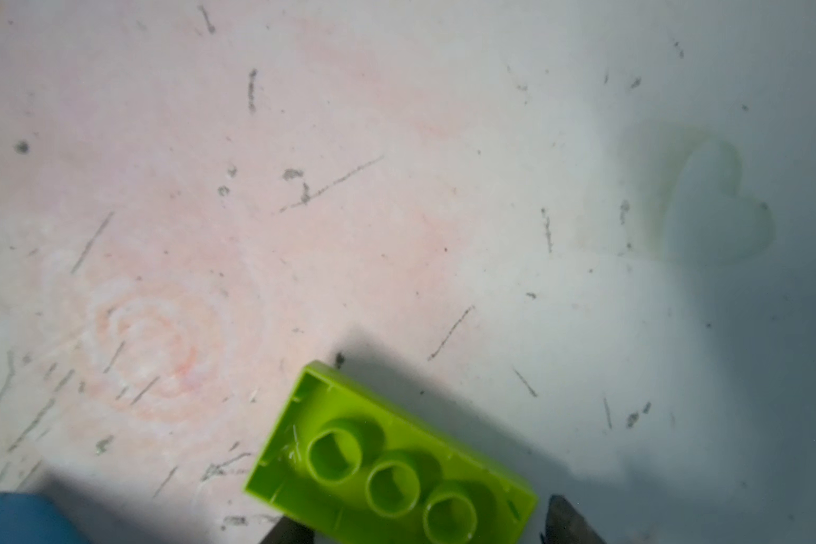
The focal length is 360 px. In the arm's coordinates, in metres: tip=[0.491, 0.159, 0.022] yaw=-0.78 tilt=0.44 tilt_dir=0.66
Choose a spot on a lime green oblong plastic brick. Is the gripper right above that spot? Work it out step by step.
Lime green oblong plastic brick: pixel (356, 471)
Spot straight below the gripper: (417, 516)
Gap right in the image ≈ -0.015 m
Gap up in the image ≈ 0.015 m
Image right, in the arm's axes = (cos(yaw), sin(yaw)) = (cos(-0.78), sin(-0.78)) = (0.711, -0.703)
Image up, in the arm's axes = (-sin(yaw), cos(yaw)) = (0.703, 0.711)
Move = gap right × image right + gap up × image up = -0.015 × (0.711, -0.703) + 0.015 × (0.703, 0.711) = (0.000, 0.021) m
New position = tip + move = (0.491, 0.159) + (0.000, 0.021) = (0.491, 0.180) m
Distance to move = √(0.000² + 0.021²) = 0.021 m
Lined up (within 0.02 m)? 0.021 ≥ 0.02, so no
